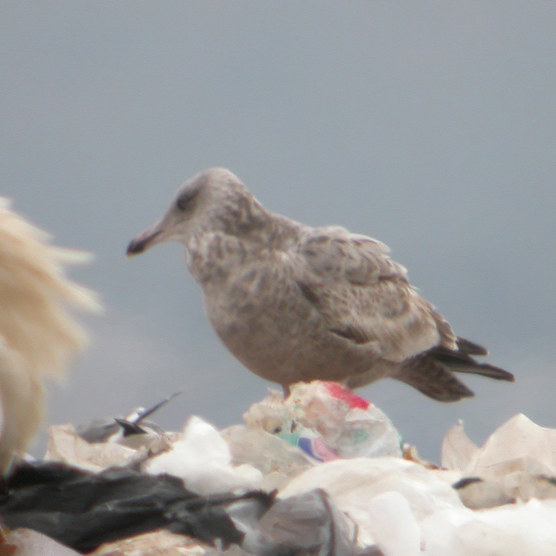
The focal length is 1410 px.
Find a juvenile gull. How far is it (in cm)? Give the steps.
Position in the image: (307, 296)
Opposite edges: (163, 217), (511, 378)
Apparent size = sqrt((511 - 163)^2 + (378 - 217)^2) = 383 px
Real size: about 47.0 cm
Depth = focal length * real size / apparent size = 1410 * 47.0 / 383 = 173.0 cm
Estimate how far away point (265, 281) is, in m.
1.661
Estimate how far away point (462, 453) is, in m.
1.454
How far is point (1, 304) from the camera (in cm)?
97.1
